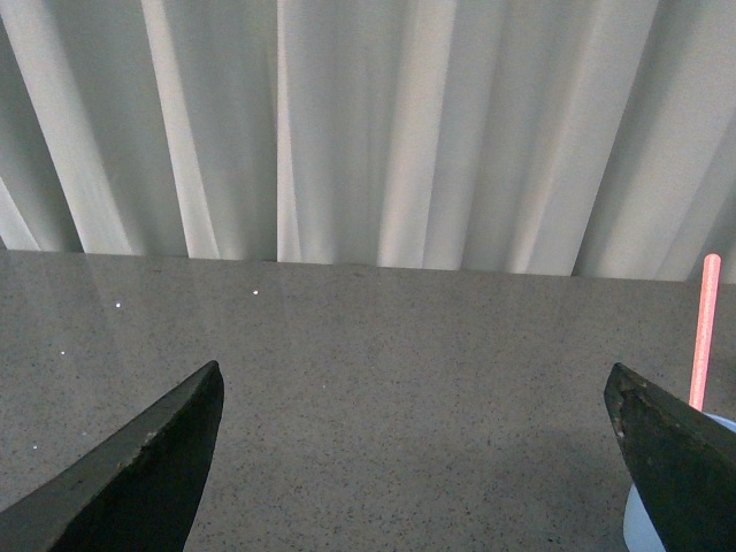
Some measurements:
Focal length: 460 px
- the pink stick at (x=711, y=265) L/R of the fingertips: Right
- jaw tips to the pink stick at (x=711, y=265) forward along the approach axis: 20.6 centimeters
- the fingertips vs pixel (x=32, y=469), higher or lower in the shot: Higher
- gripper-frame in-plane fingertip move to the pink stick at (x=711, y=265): Right 23.4 centimeters, down 8.0 centimeters
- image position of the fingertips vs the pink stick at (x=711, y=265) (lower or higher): Lower
